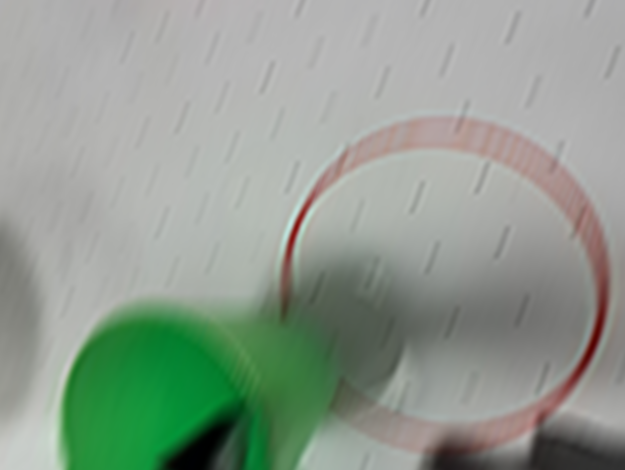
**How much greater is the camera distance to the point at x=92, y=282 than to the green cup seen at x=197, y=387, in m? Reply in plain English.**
The extra depth of the point at x=92, y=282 over the green cup seen at x=197, y=387 is 0.064 meters.

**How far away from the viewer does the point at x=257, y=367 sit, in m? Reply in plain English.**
The distance from the camera to the point at x=257, y=367 is 0.127 meters.

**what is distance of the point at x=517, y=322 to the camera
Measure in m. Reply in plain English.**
The camera sees the point at x=517, y=322 at a depth of 0.163 meters.

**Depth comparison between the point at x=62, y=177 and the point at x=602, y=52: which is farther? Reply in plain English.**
Between the point at x=62, y=177 and the point at x=602, y=52, the one lying at greater depth is the point at x=62, y=177.

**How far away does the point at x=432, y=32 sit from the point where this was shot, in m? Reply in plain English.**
The camera depth at the point at x=432, y=32 is 0.179 meters.

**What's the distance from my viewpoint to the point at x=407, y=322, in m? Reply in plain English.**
The depth of the point at x=407, y=322 is 0.181 meters.

